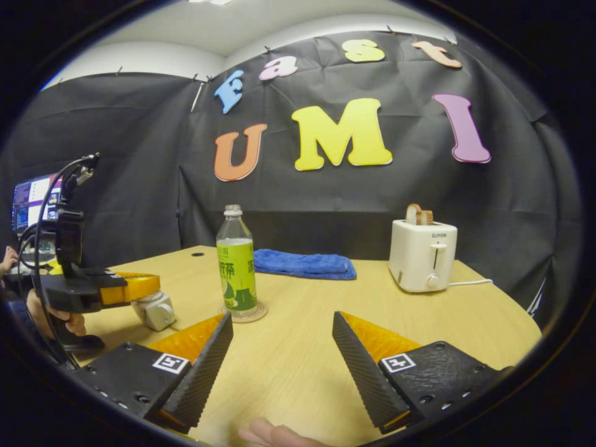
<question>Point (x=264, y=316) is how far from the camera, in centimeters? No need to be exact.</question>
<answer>About 32 cm.</answer>
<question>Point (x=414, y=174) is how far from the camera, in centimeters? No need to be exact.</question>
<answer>About 53 cm.</answer>
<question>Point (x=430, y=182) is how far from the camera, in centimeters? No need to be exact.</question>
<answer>About 51 cm.</answer>
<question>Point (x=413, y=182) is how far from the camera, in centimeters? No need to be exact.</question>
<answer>About 54 cm.</answer>
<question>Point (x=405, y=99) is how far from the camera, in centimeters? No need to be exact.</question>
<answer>About 50 cm.</answer>
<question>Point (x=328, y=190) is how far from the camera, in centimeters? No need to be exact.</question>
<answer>About 68 cm.</answer>
